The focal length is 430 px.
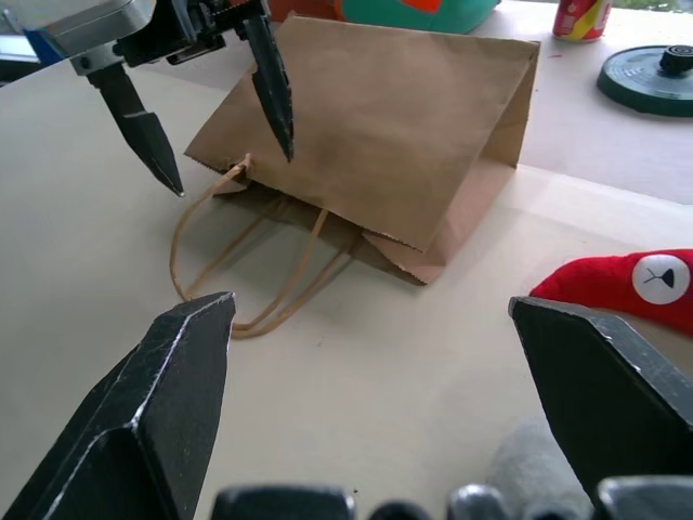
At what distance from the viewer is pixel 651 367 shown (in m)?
0.07

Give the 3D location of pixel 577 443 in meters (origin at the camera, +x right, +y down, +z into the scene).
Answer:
(0.043, 0.033, 0.077)

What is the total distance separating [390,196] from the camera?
0.837 ft

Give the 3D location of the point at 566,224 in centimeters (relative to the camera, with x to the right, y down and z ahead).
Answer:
(15.0, -2.4, 28.2)

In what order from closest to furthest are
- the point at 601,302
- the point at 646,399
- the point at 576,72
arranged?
the point at 646,399 → the point at 601,302 → the point at 576,72

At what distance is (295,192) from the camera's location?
0.28 m

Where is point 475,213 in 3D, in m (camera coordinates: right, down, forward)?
(0.093, -0.033, 0.296)

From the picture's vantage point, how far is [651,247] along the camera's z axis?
25.9cm

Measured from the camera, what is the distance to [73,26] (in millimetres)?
179

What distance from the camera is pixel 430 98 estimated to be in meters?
0.27

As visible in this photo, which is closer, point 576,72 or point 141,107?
point 141,107

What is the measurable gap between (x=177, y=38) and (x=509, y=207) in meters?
0.23

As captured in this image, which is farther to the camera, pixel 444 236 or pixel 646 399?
pixel 444 236

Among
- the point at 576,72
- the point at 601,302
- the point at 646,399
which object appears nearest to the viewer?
the point at 646,399

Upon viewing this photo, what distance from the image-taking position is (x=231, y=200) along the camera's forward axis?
0.34 meters

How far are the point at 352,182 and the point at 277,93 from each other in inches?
2.73

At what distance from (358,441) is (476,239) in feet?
0.50

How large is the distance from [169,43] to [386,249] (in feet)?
0.56

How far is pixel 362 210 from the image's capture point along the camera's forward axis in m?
0.26

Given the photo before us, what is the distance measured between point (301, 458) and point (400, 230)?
0.13 m

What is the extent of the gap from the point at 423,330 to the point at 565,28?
424 mm

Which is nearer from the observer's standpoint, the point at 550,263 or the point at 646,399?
the point at 646,399

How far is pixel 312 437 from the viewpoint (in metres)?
0.20
